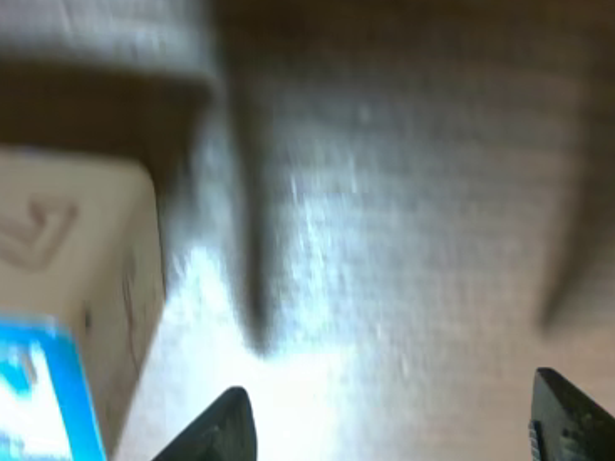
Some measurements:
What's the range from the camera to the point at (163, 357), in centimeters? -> 10.8cm.
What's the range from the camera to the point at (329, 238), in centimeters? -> 8.9cm.
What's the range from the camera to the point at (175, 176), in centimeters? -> 8.3cm.
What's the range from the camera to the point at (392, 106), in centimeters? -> 7.4cm.
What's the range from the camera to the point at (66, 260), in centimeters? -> 6.7cm.
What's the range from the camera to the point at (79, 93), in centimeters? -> 7.5cm.
